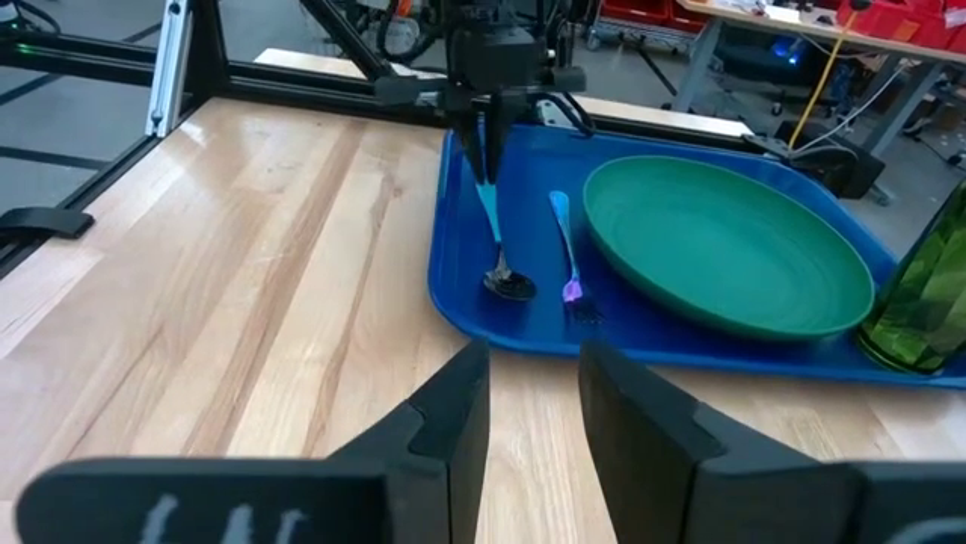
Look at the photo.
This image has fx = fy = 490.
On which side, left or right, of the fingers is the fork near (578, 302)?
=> Right.
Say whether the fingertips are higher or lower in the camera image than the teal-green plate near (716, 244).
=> Lower.
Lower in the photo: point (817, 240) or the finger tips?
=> The finger tips.
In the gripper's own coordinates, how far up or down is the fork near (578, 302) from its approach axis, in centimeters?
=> Down 9cm.
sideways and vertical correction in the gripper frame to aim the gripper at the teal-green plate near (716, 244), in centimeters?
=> Right 21cm, down 8cm.
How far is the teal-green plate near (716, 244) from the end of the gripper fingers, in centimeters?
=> 41cm.
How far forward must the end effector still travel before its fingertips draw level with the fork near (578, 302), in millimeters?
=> 246mm.
